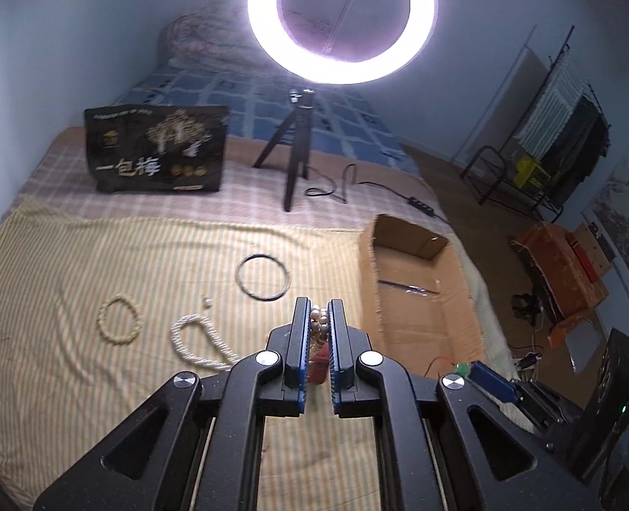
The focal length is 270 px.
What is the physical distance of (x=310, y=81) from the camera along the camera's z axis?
330mm

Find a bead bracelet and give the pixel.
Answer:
[320, 318]

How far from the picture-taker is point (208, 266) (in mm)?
332

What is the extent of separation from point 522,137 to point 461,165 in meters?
0.699

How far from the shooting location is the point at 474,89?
1452 mm

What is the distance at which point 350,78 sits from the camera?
1.085ft

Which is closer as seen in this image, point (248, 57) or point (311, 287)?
point (311, 287)

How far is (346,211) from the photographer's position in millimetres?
502

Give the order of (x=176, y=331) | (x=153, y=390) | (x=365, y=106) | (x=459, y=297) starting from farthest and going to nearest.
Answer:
(x=365, y=106), (x=459, y=297), (x=176, y=331), (x=153, y=390)

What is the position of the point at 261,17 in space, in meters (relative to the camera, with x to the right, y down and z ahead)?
(-0.068, -0.295, 0.230)

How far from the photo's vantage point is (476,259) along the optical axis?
1201 mm

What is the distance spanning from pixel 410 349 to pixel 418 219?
12.92 inches

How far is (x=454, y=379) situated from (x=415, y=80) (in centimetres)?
193.7

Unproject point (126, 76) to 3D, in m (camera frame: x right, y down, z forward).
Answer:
(-0.628, -0.575, 0.562)

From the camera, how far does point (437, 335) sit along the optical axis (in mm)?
375

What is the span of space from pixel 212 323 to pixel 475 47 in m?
2.154

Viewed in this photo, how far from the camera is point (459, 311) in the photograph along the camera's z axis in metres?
0.377

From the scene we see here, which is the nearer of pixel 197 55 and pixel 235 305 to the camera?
pixel 235 305
